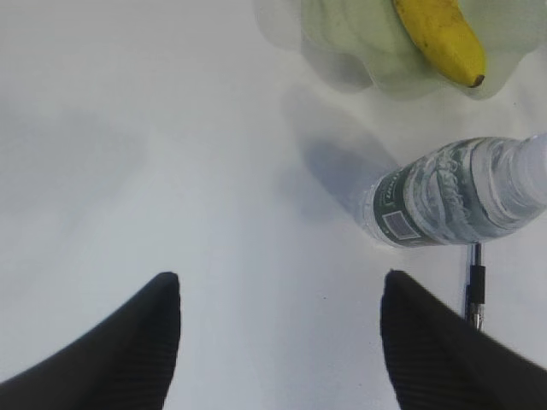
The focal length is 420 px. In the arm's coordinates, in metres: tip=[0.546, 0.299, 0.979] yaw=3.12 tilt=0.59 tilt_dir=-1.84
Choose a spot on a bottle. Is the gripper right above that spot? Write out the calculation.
Bottle: at (473, 191)
Going straight down, the gripper lands at: (233, 286)
Offset right in the picture ≈ 0.110 m
Offset up in the picture ≈ 0.050 m
Picture right, in the arm's axes = (cos(yaw), sin(yaw)) = (cos(3.12), sin(3.12)) = (-1.000, 0.022)
Picture up, in the arm's axes = (-sin(yaw), cos(yaw)) = (-0.022, -1.000)
Move = offset right * picture right + offset up * picture up = 0.110 * (-1.000, 0.022) + 0.050 * (-0.022, -1.000) = (-0.111, -0.048) m
New position = tip + move = (0.546, 0.299) + (-0.111, -0.048) = (0.435, 0.251) m
Length of the move = sqrt((-0.111)^2 + (-0.048)^2) = 0.121 m
Lined up (within 0.02 m)? 0.121 >= 0.02, so no
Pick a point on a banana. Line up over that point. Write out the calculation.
Banana: at (436, 25)
Going straight down, the gripper lands at: (233, 286)
Offset right in the picture ≈ 0.150 m
Offset up in the picture ≈ 0.204 m
Picture right, in the arm's axes = (cos(yaw), sin(yaw)) = (cos(3.12), sin(3.12)) = (-1.000, 0.022)
Picture up, in the arm's axes = (-sin(yaw), cos(yaw)) = (-0.022, -1.000)
Move = offset right * picture right + offset up * picture up = 0.150 * (-1.000, 0.022) + 0.204 * (-0.022, -1.000) = (-0.154, -0.201) m
New position = tip + move = (0.546, 0.299) + (-0.154, -0.201) = (0.392, 0.098) m
Length of the move = sqrt((-0.154)^2 + (-0.201)^2) = 0.253 m
Lined up to begin with (within 0.02 m)? 0.253 >= 0.02, so no
